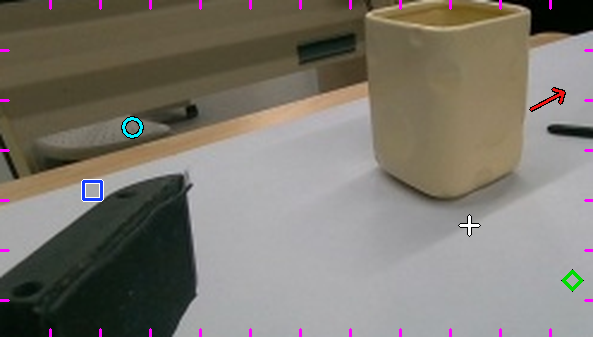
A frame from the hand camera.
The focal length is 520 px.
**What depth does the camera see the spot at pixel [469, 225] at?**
about 29 centimetres

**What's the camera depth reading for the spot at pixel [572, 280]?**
about 24 centimetres

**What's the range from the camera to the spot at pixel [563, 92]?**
about 46 centimetres

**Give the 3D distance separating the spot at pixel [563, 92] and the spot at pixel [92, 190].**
about 41 centimetres

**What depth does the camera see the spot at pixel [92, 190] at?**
about 40 centimetres

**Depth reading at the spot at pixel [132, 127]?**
about 195 centimetres

